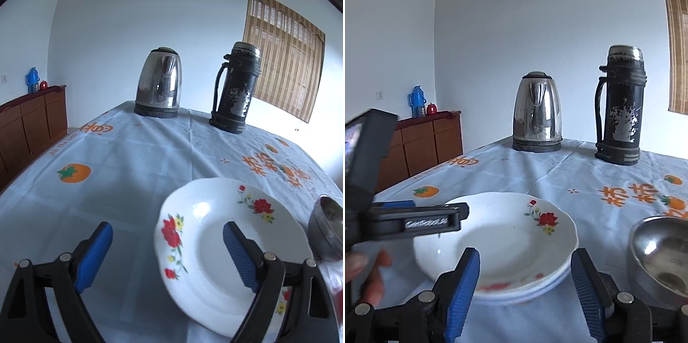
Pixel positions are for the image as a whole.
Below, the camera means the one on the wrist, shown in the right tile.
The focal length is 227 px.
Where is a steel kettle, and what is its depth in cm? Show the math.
Pixel: (538, 114)
Edge pixels: (513, 112), (560, 111)
Apparent span = √((560 − 513)² + (112 − 111)²) = 47 px
Real span ≈ 14.6 cm
Distance = focal length × real span ÷ apparent span = 227 × 14.6 ÷ 47 = 70.5 cm
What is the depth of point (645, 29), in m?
1.227
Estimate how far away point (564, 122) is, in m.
1.908
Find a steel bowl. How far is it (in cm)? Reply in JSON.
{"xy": [683, 258], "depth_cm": 19.6}
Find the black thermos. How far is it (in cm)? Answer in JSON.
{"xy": [621, 107], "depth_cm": 51.4}
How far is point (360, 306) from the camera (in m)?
0.061
